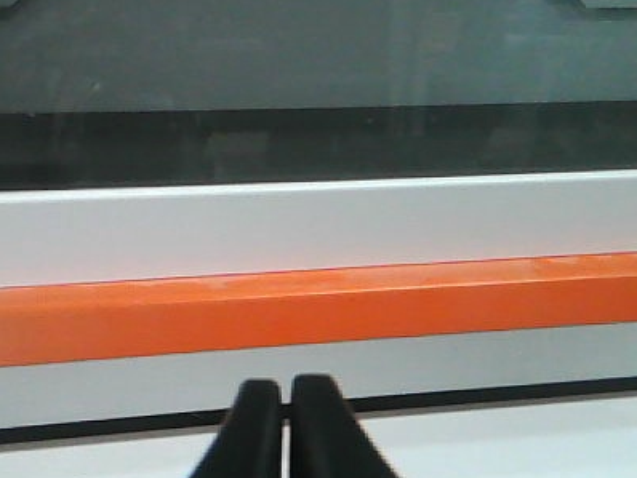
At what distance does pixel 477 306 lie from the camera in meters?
0.324

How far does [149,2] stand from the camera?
91.1 centimetres

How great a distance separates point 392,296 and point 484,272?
0.147 feet

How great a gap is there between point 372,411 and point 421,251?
0.247ft

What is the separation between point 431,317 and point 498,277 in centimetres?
3.4

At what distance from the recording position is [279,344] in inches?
12.14

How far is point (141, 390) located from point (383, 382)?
101 mm

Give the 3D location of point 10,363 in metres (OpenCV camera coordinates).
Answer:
(-0.113, 0.046, 0.286)

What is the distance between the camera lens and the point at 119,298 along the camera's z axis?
0.957 ft

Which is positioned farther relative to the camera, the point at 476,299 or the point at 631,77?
the point at 631,77

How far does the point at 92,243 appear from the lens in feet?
0.982

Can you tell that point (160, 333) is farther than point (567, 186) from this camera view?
No

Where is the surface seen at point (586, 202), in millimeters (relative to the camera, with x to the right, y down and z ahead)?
(112, -15, 339)

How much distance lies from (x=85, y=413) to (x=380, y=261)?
0.133m

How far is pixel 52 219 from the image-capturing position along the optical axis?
291mm

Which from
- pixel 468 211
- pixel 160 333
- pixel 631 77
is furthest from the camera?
pixel 631 77

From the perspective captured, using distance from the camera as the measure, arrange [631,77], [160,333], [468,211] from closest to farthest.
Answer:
1. [160,333]
2. [468,211]
3. [631,77]

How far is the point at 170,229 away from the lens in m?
0.303

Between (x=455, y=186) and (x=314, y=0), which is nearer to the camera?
(x=455, y=186)

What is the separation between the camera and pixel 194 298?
29.5 centimetres

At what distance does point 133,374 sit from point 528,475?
16.5 centimetres

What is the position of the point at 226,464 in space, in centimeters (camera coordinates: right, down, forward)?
(-1.1, 2.6, 9.0)

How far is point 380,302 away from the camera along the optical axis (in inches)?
12.22
